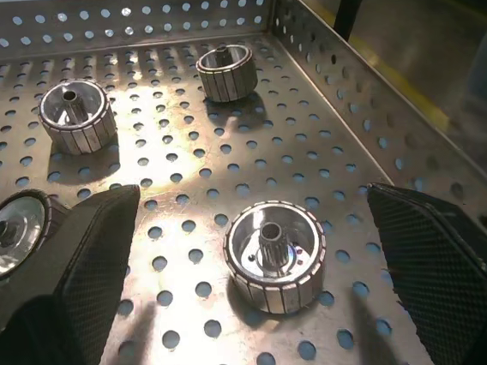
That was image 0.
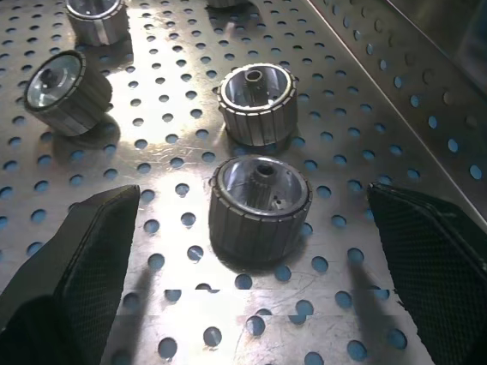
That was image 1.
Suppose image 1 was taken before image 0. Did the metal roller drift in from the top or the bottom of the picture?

The top

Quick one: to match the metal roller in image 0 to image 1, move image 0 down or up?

Up

